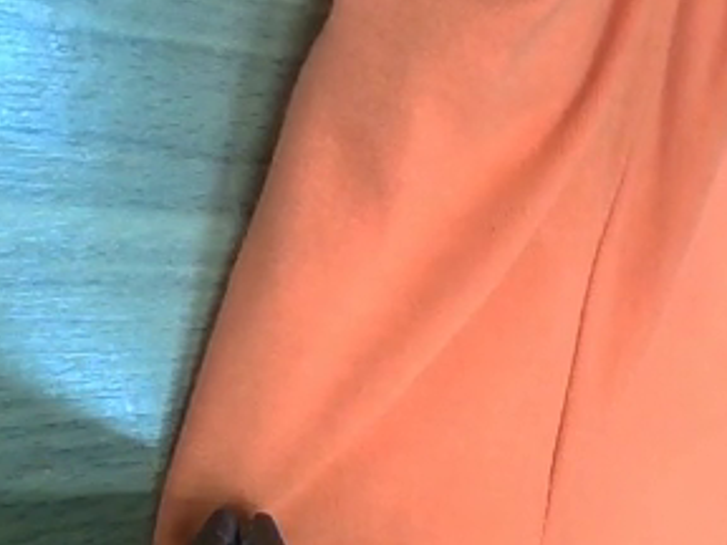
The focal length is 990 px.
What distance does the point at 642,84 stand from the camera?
0.182m

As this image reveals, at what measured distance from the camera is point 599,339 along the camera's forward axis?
0.191 m

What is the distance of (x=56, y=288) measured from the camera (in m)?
0.124

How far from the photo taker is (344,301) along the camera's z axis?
0.474 feet

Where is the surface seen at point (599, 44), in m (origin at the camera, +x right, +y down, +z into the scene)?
(0.038, -0.036, 0.170)

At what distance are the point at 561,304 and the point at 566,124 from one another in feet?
0.108

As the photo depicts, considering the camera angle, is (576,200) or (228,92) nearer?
(228,92)

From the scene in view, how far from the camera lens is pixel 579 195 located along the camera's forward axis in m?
0.177

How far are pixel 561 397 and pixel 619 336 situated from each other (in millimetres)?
17

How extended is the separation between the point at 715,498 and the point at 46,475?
0.550 ft

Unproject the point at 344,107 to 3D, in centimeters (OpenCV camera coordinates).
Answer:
(-0.3, -2.2, 14.1)

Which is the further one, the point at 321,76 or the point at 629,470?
the point at 629,470

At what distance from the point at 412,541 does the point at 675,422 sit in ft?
0.264

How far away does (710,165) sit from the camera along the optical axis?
0.191m

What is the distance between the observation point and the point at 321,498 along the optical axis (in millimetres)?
152

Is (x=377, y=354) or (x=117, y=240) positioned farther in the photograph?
(x=377, y=354)

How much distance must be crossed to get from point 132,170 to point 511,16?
0.060 metres

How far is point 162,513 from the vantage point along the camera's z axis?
0.459ft

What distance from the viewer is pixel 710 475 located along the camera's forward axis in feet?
0.761

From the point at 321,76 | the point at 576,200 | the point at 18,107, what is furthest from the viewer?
the point at 576,200

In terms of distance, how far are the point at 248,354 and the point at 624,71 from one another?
0.270ft

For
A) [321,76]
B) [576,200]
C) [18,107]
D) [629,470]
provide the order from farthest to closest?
[629,470] → [576,200] → [321,76] → [18,107]

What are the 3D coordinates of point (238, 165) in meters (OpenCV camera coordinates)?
(-0.017, -0.015, 0.139)
